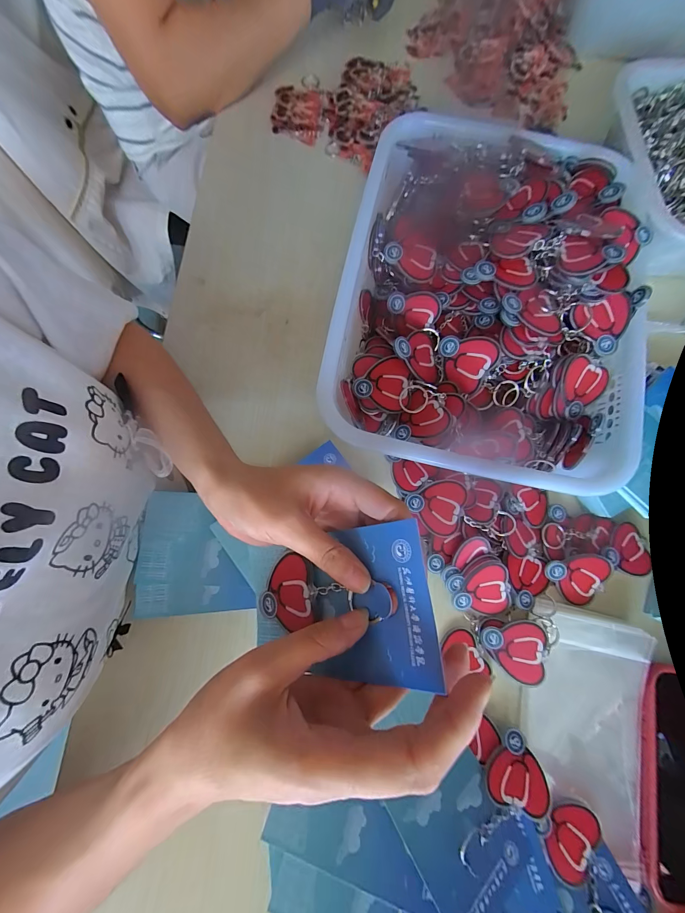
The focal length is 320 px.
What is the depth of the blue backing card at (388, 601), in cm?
18.0
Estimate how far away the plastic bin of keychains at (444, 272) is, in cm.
31.8
